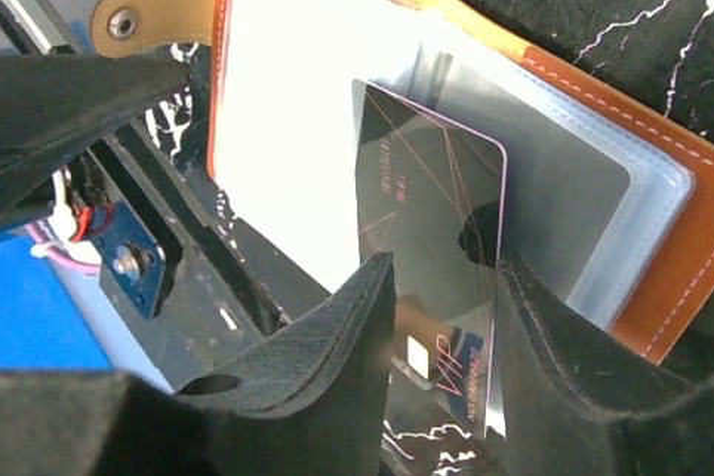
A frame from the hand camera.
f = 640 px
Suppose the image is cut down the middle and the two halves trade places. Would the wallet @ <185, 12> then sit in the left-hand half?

No.

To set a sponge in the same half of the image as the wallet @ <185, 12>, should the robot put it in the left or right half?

Left.

